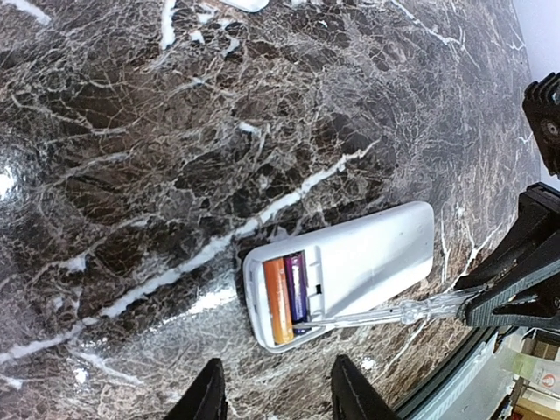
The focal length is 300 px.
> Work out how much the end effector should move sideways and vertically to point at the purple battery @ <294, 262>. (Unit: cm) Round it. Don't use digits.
right: one centimetre, up: one centimetre
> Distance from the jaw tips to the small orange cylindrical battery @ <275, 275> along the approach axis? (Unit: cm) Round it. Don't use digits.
four centimetres
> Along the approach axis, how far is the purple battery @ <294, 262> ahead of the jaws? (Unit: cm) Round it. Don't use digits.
five centimetres
